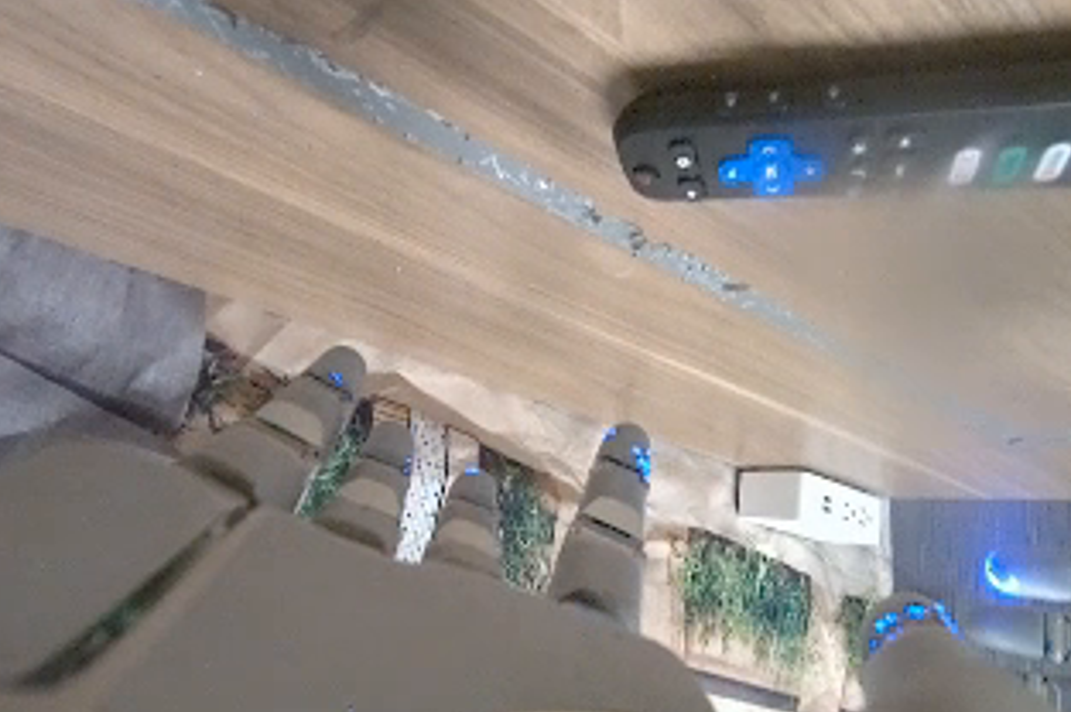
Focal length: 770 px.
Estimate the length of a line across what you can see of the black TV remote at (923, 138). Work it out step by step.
Actual size ≈ 3.0 cm
Edges: (919, 74), (927, 190)
Apparent size = √((927 − 919)² + (190 − 74)²) = 116 px
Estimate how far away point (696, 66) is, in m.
0.204
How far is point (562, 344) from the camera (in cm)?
44.4
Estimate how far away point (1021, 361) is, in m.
0.369
